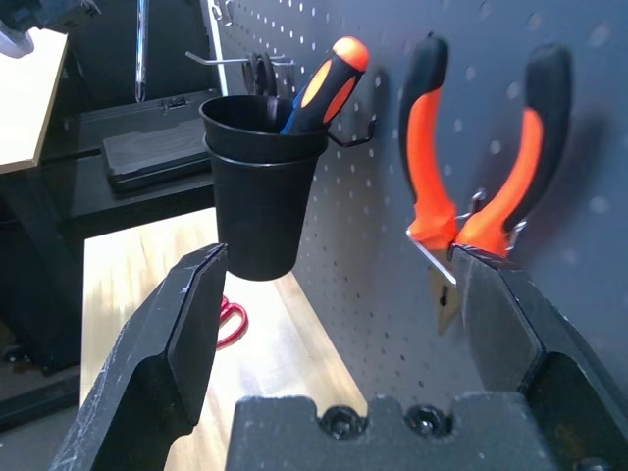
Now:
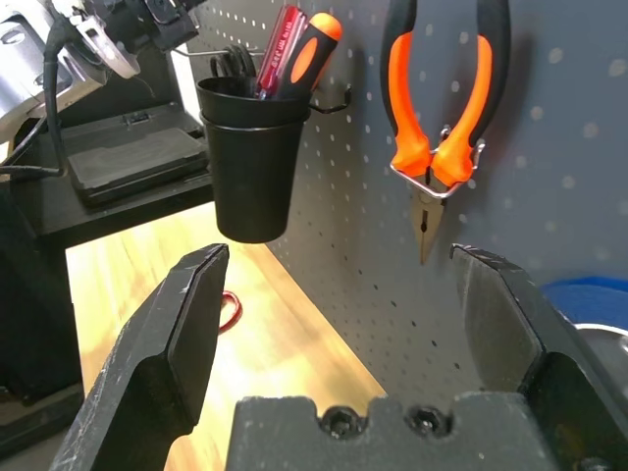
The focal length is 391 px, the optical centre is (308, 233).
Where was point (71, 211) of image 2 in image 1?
[100, 195]
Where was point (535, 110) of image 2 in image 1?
[596, 201]
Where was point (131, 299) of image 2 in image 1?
[140, 299]
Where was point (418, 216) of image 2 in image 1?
[437, 289]
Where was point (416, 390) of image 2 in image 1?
hidden
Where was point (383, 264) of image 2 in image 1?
[396, 315]
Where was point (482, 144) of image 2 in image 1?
[521, 223]
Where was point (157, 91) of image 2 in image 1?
[195, 76]
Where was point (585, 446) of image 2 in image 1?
on the gripper
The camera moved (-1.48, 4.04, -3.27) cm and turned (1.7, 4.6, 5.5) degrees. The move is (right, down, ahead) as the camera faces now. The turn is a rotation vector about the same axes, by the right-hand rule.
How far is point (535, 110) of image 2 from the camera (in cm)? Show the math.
In image 1: (596, 201)
Lens distortion: small
Without the rotation = (596, 201) rotated by (-1.7, -4.6, -5.5) degrees = (546, 190)
Disparity in y = 190 - 110 = 80 px
Pixels from centre = 190 - 233 = -43 px
Depth = (focal length * move down - pixels from centre * move ahead) / disparity = (391 * 4.04 - (-43) * (-3.27)) / 80 = (1579.64 - 140.61) / 80 = 1439.03 / 80 = 18.0 cm
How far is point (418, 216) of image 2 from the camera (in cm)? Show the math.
In image 1: (437, 289)
Lens distortion: small
Without the rotation = (437, 289) rotated by (-1.7, -4.6, -5.5) degrees = (409, 289)
Disparity in y = 289 - 216 = 73 px
Pixels from centre = 289 - 233 = 56 px
Depth = (focal length * move down - pixels from centre * move ahead) / disparity = (391 * 4.04 - 56 * (-3.27)) / 73 = (1579.64 - (-183.12)) / 73 = 1762.76 / 73 = 24.1 cm
